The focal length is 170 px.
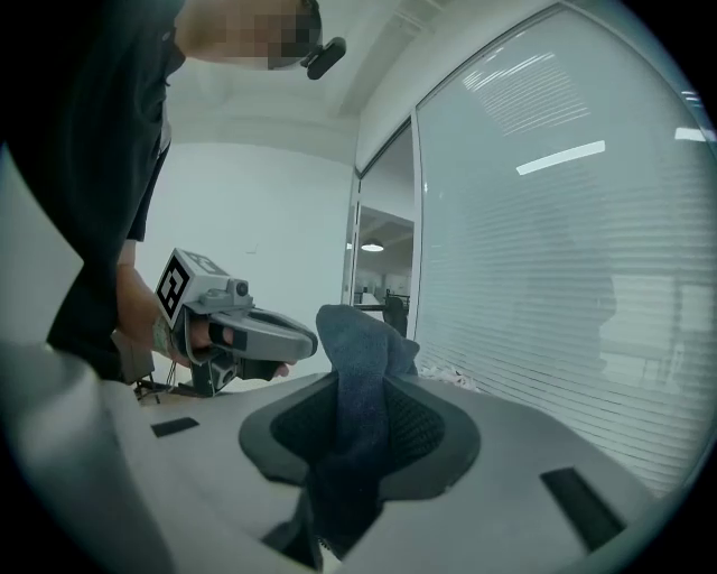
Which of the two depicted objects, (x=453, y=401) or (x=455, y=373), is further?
(x=455, y=373)

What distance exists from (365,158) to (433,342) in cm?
159.3

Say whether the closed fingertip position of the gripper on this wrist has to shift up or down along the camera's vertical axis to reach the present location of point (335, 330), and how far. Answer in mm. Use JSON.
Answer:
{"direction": "up", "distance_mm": 24}

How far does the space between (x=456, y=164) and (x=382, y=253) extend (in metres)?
2.885

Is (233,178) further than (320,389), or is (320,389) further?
(233,178)

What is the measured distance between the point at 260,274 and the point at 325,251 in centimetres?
60.6

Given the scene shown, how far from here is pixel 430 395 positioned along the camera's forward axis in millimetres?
67

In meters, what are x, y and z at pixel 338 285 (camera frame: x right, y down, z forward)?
(-0.194, -0.008, 1.559)

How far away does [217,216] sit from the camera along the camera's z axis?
3.856 feet

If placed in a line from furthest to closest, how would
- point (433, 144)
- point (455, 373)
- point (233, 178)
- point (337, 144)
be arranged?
1. point (337, 144)
2. point (233, 178)
3. point (433, 144)
4. point (455, 373)

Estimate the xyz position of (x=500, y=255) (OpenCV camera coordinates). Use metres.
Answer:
(0.428, -0.095, 0.426)

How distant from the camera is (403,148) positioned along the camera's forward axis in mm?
1088

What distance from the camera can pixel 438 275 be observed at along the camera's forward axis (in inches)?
26.02

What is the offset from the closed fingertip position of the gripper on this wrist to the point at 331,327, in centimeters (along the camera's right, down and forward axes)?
(-1.2, -2.6, 0.2)

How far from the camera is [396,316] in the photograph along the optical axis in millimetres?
1833

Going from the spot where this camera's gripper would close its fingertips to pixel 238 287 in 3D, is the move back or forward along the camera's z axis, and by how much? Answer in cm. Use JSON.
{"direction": "forward", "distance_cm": 7.9}

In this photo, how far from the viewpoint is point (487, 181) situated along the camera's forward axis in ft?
1.451

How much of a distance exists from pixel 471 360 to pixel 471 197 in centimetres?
57.8

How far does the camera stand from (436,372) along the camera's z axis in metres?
0.469

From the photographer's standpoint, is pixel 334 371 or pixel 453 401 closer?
pixel 453 401

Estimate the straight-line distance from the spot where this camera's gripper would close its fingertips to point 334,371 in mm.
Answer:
12

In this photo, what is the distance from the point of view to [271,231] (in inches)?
52.88

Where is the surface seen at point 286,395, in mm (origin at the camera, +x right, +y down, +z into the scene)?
(-35, 53, 70)

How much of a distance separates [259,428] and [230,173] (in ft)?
6.450

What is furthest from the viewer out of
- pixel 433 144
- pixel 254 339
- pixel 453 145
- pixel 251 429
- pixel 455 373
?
pixel 433 144

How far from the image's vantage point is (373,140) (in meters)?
1.211

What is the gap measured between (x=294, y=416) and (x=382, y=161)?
1721mm
